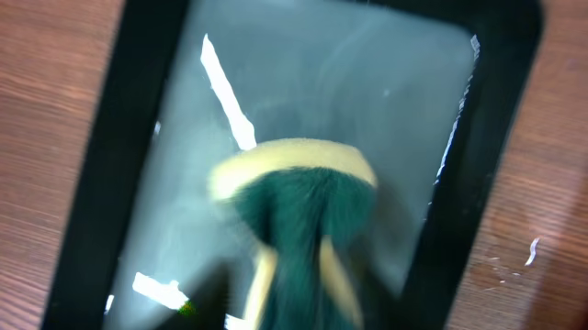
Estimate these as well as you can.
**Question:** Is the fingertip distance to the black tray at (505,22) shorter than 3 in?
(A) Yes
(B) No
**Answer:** B

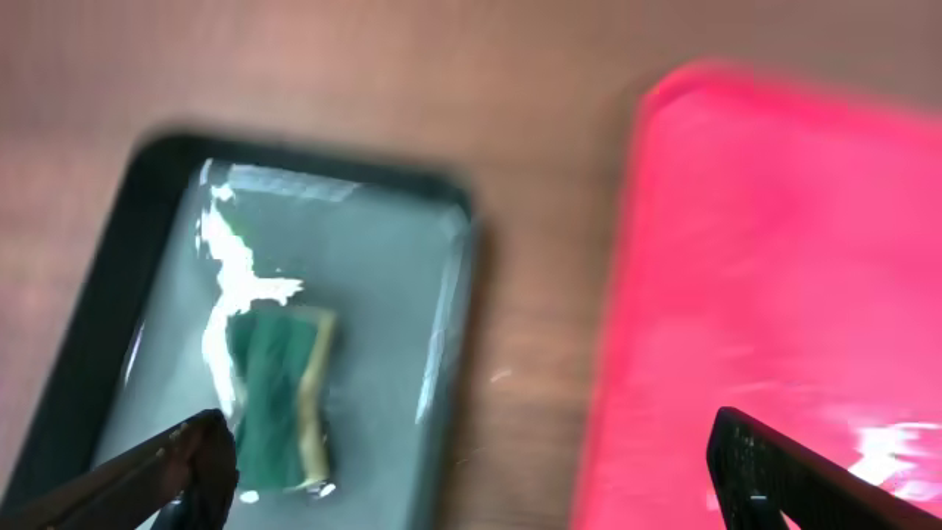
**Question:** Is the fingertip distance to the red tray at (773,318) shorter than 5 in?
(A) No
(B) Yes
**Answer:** A

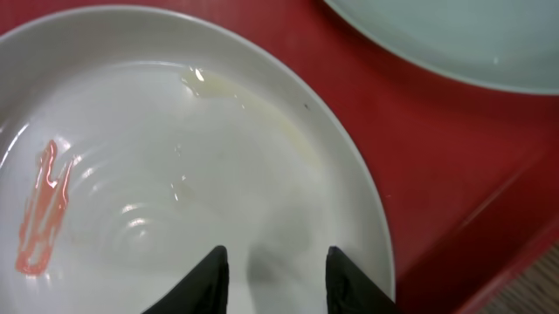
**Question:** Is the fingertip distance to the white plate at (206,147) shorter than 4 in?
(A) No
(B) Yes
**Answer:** B

